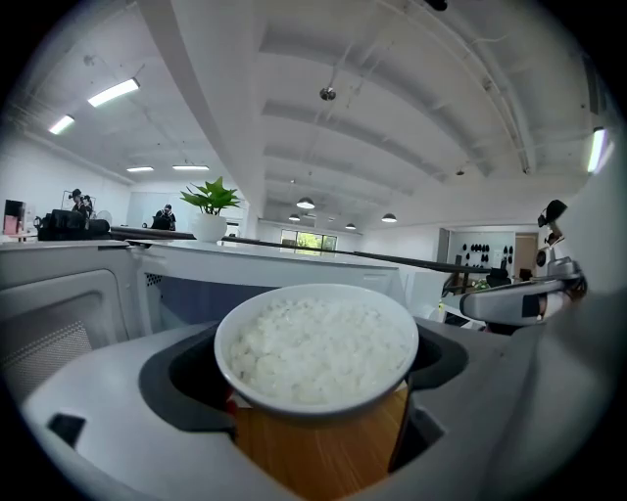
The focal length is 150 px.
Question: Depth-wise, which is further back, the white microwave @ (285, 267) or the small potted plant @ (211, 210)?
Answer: The small potted plant

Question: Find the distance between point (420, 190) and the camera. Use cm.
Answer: 461.5cm

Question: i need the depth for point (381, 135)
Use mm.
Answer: 2791mm

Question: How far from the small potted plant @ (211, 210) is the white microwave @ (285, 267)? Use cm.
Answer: 17.0cm

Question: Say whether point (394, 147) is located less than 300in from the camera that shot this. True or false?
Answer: True

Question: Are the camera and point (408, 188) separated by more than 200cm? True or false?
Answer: True

